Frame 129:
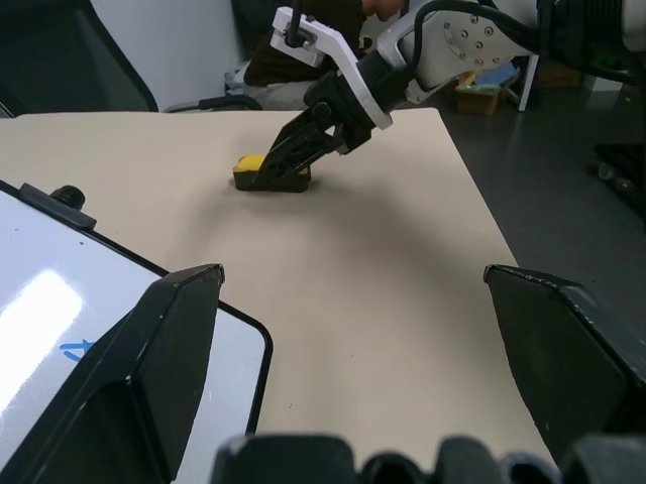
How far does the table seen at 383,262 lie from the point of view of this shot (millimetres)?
277 millimeters
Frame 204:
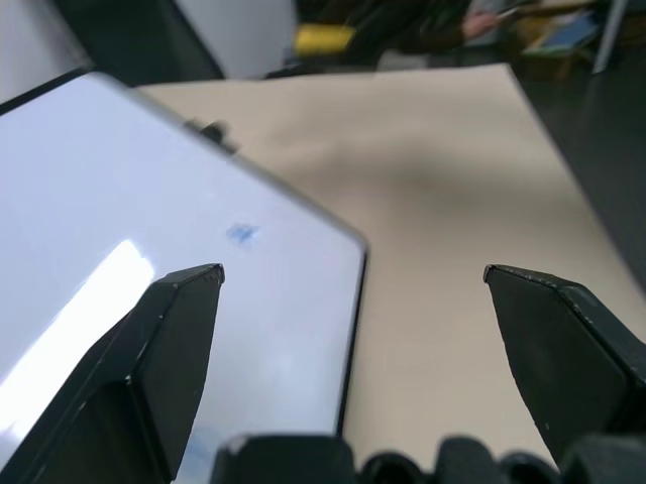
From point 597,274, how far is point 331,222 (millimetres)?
167 millimeters
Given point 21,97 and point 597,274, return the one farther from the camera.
point 597,274
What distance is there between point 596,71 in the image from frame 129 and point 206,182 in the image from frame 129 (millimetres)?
315 millimeters
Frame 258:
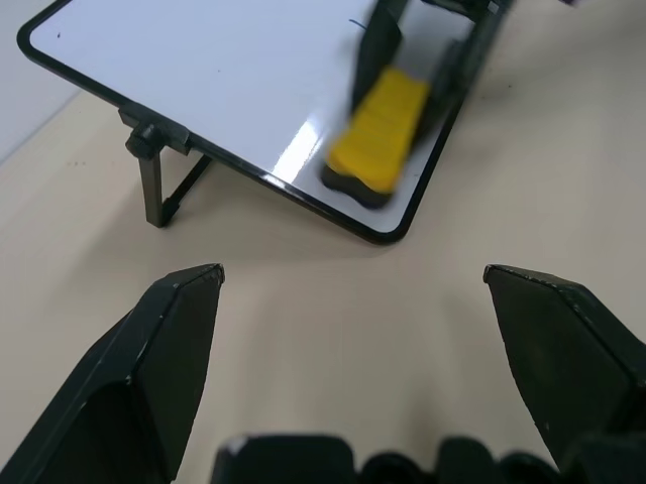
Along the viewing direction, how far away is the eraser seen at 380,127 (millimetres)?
174 millimeters
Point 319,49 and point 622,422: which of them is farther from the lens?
point 319,49
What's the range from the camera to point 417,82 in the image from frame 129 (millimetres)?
296 millimeters
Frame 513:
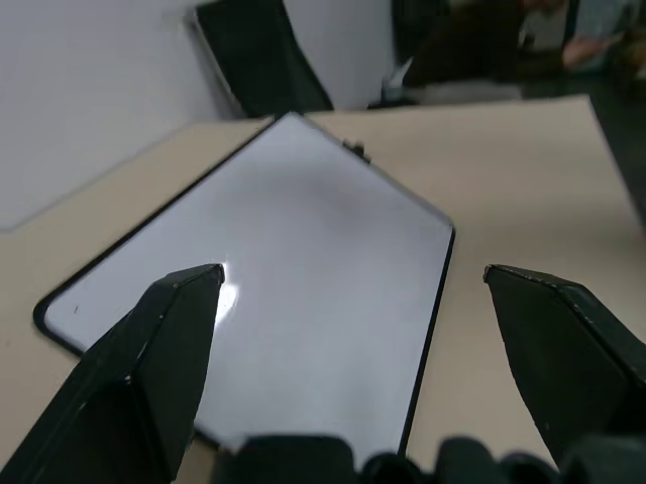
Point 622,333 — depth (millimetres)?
66 millimeters
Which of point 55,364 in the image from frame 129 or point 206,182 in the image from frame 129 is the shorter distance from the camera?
point 55,364 in the image from frame 129
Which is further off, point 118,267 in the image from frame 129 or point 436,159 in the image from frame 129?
point 436,159 in the image from frame 129
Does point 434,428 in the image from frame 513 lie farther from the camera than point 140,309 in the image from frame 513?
yes
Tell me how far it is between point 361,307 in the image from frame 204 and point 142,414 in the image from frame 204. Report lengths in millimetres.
184 millimeters
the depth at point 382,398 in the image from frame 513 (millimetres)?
238 millimeters
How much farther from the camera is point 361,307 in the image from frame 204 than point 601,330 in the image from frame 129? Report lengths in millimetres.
173 millimeters
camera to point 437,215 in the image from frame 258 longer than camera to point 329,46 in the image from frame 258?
no
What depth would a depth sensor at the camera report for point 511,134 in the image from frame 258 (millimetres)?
196 millimeters
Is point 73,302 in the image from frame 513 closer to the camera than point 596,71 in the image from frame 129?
yes
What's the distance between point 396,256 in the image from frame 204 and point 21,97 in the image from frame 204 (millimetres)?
227 millimeters
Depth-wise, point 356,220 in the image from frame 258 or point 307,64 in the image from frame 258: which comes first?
point 356,220 in the image from frame 258
